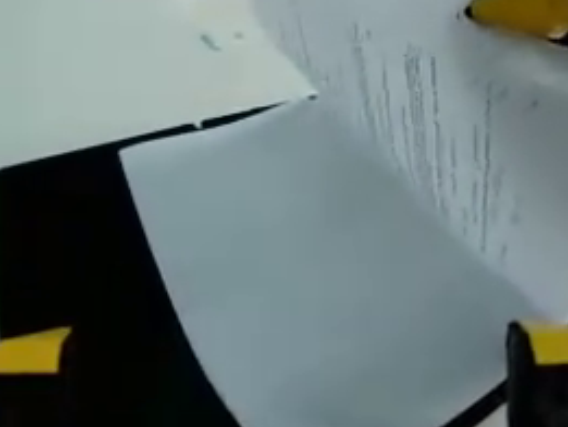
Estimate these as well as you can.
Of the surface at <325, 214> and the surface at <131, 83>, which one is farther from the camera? The surface at <131, 83>.
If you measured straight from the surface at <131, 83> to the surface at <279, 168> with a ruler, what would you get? 20.5 cm.
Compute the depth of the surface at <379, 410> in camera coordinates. 21.8 cm.
